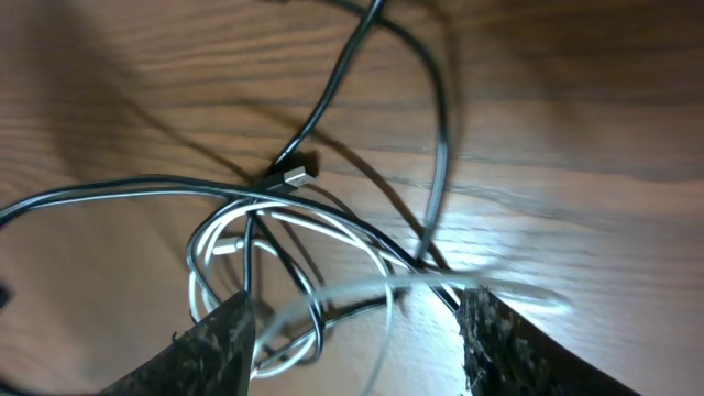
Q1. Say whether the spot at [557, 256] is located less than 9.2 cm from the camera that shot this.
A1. no

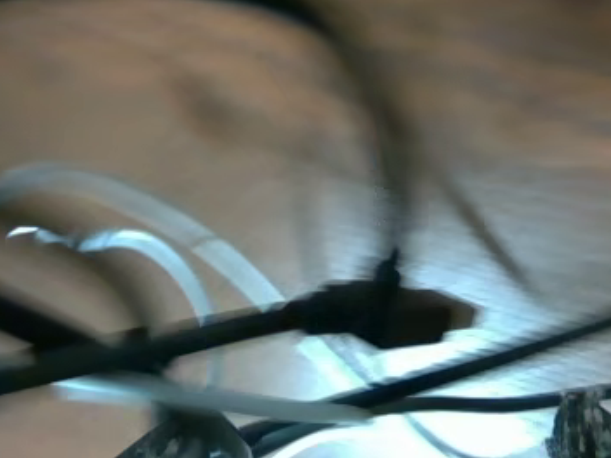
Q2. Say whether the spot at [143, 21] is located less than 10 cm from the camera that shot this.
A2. no

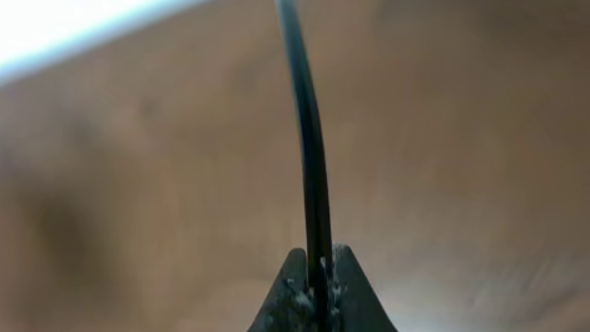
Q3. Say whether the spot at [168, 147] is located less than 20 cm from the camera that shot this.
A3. no

